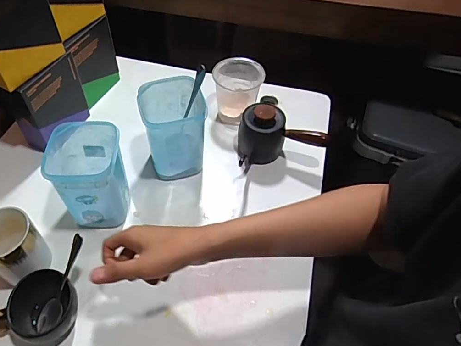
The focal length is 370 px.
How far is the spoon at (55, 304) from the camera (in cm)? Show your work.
Opposite edges: (82, 237), (39, 333)
Physical size parallel to the image plane ≈ 13.5 cm
Size in the image = √((82 - 39)² + (333 - 237)²) = 105 px
Depth = focal length × physical size / size in the image = 370 × 13.5 / 105 = 47.6 cm
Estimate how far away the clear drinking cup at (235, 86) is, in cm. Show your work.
Opposite edges: (236, 57), (236, 124)
Physical size parallel to the image plane ≈ 12.8 cm
Size in the image = 124 - 57 = 67 px
Depth = focal length × physical size / size in the image = 370 × 12.8 / 67 = 70.7 cm
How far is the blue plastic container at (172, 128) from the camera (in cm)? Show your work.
Opposite edges: (165, 78), (189, 176)
Physical size parallel to the image plane ≈ 16.6 cm
Size in the image = √((189 - 165)² + (176 - 78)²) = 101 px
Depth = focal length × physical size / size in the image = 370 × 16.6 / 101 = 60.8 cm
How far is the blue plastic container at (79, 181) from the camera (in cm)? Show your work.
Opposite edges: (86, 121), (86, 228)
Physical size parallel to the image plane ≈ 16.0 cm
Size in the image = 228 - 121 = 107 px
Depth = focal length × physical size / size in the image = 370 × 16.0 / 107 = 55.3 cm
